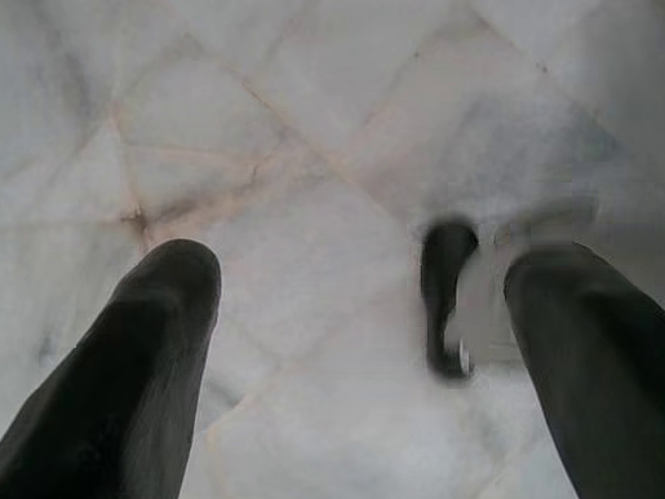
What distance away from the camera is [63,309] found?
0.664 m

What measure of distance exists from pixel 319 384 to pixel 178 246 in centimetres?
56.1

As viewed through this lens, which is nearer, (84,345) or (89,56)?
(84,345)

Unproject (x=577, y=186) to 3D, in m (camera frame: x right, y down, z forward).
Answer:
(0.289, -0.074, 0.612)

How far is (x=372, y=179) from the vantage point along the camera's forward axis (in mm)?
625

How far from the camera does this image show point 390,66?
2.021ft

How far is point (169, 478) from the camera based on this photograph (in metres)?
0.070

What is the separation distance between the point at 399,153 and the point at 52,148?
17.28 inches

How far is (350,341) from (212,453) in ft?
0.737

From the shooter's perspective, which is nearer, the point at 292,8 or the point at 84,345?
the point at 84,345

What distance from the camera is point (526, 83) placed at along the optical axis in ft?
1.998

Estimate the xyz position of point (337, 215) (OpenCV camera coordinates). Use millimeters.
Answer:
(7, -41, 631)

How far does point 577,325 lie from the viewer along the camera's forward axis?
0.077 m

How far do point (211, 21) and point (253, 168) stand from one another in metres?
0.186

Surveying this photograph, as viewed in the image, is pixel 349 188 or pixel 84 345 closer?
pixel 84 345

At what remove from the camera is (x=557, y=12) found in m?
0.603

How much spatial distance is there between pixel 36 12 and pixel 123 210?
27.2 cm

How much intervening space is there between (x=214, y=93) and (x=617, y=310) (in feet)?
2.039

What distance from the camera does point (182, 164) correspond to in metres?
0.641

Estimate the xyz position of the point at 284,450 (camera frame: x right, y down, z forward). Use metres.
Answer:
(-0.059, 0.249, 0.643)

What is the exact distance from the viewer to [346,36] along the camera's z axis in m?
0.617
